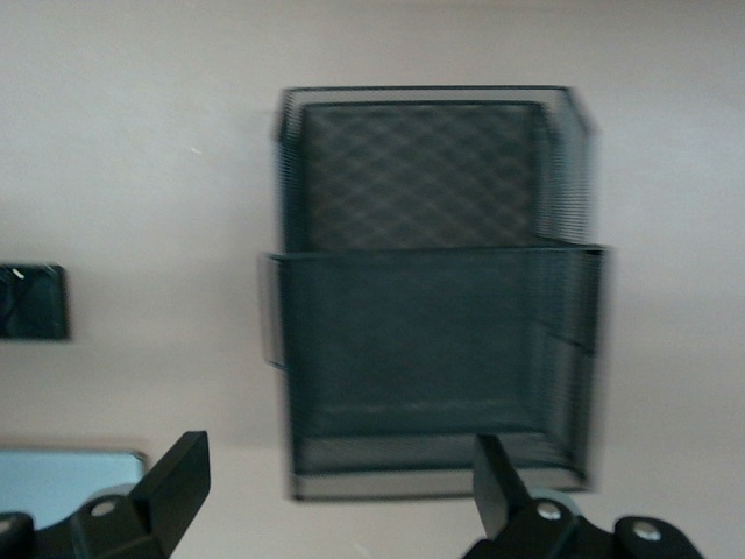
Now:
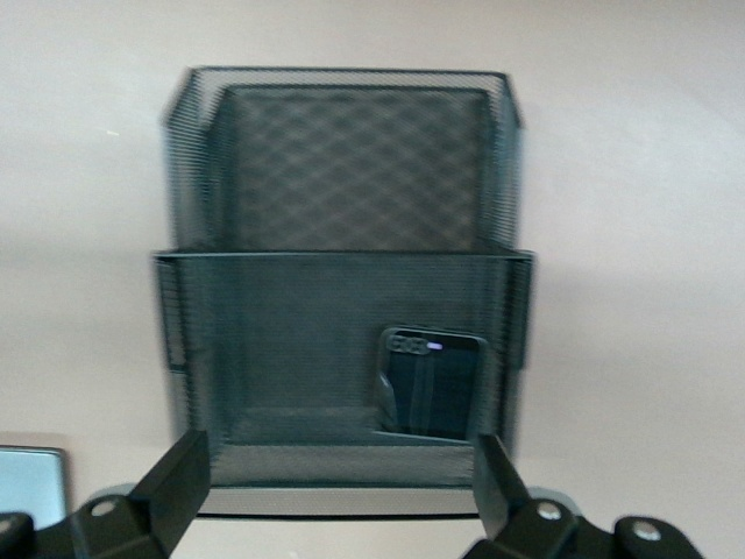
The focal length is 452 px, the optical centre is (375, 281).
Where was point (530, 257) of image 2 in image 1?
[604, 249]
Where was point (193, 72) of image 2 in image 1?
[287, 93]
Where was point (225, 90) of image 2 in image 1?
[303, 108]
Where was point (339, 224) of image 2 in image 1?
[408, 229]
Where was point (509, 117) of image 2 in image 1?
[572, 126]
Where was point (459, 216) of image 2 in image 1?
[518, 216]
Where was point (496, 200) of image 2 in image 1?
[560, 202]
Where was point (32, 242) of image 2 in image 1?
[119, 255]
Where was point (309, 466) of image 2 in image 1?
[397, 455]
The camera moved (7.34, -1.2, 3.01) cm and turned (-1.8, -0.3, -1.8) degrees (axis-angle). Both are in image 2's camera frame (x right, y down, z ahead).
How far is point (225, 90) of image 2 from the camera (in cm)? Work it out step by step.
Match in image 1: (303, 108)
Lens distortion: small
Without the rotation = (303, 108) rotated by (1.8, 0.3, 1.8) degrees = (310, 89)
Parallax in x = 310 - 225 = 85 px
Pixels from centre = 310 - 375 = -65 px
Depth = (focal length · move right - pixels from centre · move ahead) / parallax = (452 · 7.34 - (-65) · 3.01) / 85 = (3317.68 - (-195.65)) / 85 = 3513.33 / 85 = 41.3 cm
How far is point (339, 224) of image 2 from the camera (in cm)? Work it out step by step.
Match in image 1: (408, 229)
Lens distortion: small
Without the rotation = (408, 229) rotated by (1.8, 0.3, 1.8) degrees = (412, 216)
Parallax in x = 412 - 339 = 73 px
Pixels from centre = 412 - 375 = 37 px
Depth = (focal length · move right - pixels from centre · move ahead) / parallax = (452 · 7.34 - 37 · 3.01) / 73 = (3317.68 - 111.37) / 73 = 3206.31 / 73 = 43.9 cm
